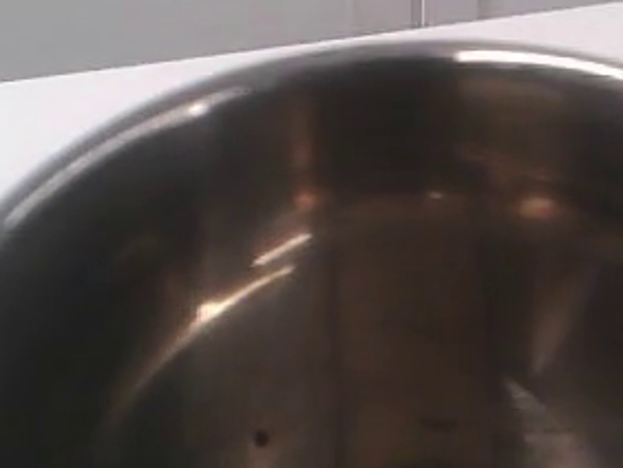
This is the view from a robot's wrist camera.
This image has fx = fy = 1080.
Between the point at (615,25) and the point at (80,65), the one closer to the camera is the point at (615,25).
The distance between the camera and the point at (109,91) comes out to 52.5 centimetres.
The point at (586,32) and the point at (109,91) sit about 23.8 centimetres from each other.
The point at (586,32) and the point at (542,5) differ in depth, and the closer of them is the point at (586,32).
Relative to the camera, the point at (96,36) sits at a depth of 98.5 centimetres.
The picture puts the point at (171,25) at a depth of 99.5 centimetres.
distance from the point at (80,65) to the point at (96,36) is roughly 3.3 centimetres
The actual distance between the point at (542,5) and the point at (171,25) is close to 36.3 centimetres.
